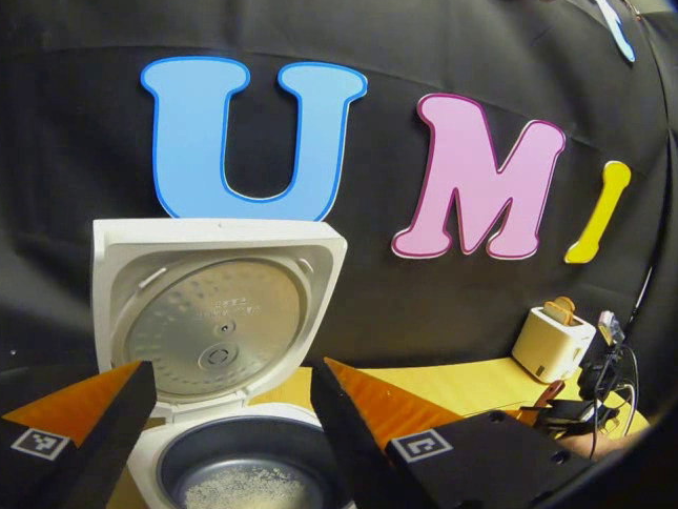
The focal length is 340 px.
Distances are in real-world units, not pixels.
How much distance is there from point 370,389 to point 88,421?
0.103 meters

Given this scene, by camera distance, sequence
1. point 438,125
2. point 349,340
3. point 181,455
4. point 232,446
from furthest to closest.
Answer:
point 349,340
point 438,125
point 232,446
point 181,455

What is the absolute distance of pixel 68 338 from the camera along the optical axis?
535 mm

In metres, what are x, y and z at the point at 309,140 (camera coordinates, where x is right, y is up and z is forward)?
(-0.036, 0.184, 0.455)

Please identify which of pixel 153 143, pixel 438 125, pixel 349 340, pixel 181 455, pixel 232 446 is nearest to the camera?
pixel 181 455

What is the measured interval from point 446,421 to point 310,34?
1.695 ft

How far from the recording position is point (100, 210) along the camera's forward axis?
440 mm

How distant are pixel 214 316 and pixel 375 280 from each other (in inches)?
14.35

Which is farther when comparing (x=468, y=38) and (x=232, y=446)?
(x=468, y=38)

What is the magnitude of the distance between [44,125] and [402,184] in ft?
1.984

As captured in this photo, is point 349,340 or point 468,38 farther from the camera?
point 349,340

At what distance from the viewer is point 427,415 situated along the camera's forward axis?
0.103 m

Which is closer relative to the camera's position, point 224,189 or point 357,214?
point 224,189

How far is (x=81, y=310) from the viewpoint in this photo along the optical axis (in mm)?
532

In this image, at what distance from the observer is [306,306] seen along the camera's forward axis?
0.351 m

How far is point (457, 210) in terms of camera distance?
1.788 feet

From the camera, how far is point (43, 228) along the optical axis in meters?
0.429

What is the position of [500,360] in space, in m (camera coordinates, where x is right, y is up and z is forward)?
(0.477, -0.338, 0.833)

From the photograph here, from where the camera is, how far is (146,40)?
342 mm

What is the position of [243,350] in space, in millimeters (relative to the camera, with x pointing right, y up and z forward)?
(-92, -115, 326)

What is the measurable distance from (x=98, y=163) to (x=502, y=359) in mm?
1081

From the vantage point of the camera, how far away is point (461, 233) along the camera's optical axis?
57.0 centimetres

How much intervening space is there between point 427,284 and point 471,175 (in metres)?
0.236
